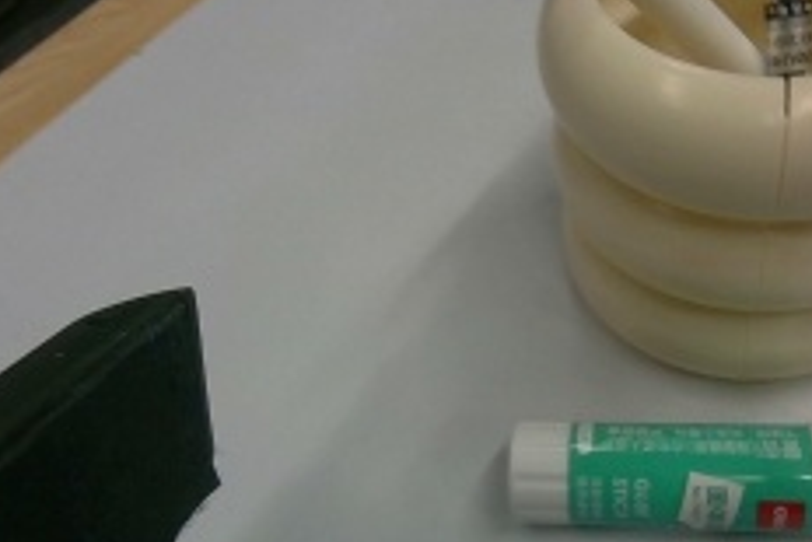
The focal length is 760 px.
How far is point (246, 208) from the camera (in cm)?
28.3
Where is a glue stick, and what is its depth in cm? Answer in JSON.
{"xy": [705, 477], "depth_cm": 17.4}
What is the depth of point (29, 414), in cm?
6.3
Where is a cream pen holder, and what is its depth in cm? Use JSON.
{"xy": [761, 194], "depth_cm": 14.8}
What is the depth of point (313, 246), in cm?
26.6
